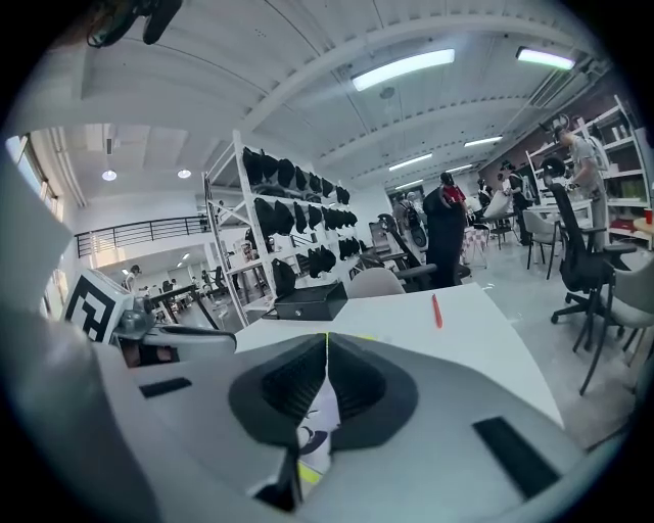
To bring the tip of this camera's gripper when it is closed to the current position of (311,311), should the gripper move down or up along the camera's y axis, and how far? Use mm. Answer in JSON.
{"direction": "down", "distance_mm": 113}

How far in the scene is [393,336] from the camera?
0.945 ft

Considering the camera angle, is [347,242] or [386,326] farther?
[347,242]

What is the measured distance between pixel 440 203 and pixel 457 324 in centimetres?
80.2

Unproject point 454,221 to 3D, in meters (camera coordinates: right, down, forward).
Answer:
(0.716, -0.208, 0.708)

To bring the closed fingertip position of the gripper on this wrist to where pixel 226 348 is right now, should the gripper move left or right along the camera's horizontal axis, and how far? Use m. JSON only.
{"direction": "left", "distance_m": 0.101}

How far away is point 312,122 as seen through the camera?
191.9 cm

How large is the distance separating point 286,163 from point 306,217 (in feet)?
1.62

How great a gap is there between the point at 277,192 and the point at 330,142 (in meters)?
2.18

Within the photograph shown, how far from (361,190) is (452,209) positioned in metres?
4.57

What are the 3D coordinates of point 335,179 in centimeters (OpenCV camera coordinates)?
(24.8, -213.1, 388.6)

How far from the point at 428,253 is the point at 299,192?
1.29m

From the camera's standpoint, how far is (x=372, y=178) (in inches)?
170.09

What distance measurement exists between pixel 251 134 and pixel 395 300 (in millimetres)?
2482

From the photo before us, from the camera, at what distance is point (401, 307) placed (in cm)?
38.8

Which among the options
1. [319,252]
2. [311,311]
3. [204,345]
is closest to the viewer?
[204,345]

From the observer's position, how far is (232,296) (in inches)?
47.28

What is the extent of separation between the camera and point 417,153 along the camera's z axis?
137.77 inches

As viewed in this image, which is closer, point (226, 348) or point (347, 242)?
point (226, 348)

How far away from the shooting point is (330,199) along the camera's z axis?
7.280 ft

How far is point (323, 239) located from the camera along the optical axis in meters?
1.60

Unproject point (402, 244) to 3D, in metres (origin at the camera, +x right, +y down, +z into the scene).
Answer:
(0.675, -0.122, 1.293)

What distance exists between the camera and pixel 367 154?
3243 mm

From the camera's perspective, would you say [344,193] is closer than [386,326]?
No

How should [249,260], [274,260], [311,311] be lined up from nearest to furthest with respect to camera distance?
[311,311], [274,260], [249,260]

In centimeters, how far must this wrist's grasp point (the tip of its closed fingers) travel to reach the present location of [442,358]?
23.6

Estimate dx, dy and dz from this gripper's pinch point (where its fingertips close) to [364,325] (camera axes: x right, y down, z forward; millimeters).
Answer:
(103, 117, 261)
